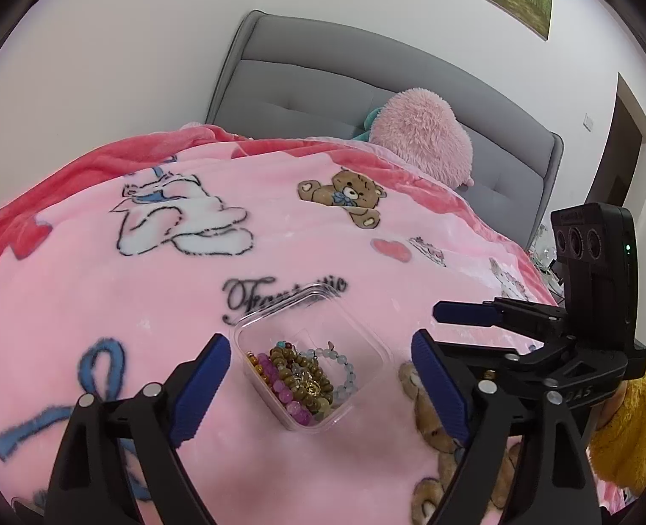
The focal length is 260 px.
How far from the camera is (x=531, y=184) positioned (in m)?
0.860

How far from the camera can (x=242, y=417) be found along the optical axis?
17.3 centimetres

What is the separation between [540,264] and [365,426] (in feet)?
4.713

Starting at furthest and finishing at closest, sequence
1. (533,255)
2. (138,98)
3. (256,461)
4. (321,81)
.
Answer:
(533,255)
(321,81)
(138,98)
(256,461)

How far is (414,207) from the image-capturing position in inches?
24.74

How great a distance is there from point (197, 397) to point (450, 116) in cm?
94.8

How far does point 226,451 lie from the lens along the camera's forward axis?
14.5 centimetres

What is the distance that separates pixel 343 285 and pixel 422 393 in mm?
167

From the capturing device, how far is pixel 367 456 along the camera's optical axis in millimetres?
173

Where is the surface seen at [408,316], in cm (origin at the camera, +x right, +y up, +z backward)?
(11.5, -7.2, -33.2)

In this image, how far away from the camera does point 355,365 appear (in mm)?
253

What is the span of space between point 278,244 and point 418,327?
221mm

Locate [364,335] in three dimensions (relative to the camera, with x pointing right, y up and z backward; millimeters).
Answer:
(47, -83, -286)

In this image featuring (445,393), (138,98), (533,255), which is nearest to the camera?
(445,393)

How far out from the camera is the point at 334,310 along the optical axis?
300 mm

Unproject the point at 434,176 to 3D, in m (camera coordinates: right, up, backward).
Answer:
(0.377, 0.292, -0.791)

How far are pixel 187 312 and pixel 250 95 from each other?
95.7 cm

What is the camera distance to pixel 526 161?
83.9 centimetres

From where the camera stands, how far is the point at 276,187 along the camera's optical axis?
1.657 feet

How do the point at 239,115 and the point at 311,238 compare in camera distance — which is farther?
the point at 239,115

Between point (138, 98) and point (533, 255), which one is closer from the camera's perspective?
point (138, 98)

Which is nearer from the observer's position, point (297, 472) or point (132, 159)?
point (297, 472)

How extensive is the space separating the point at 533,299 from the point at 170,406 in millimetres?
787
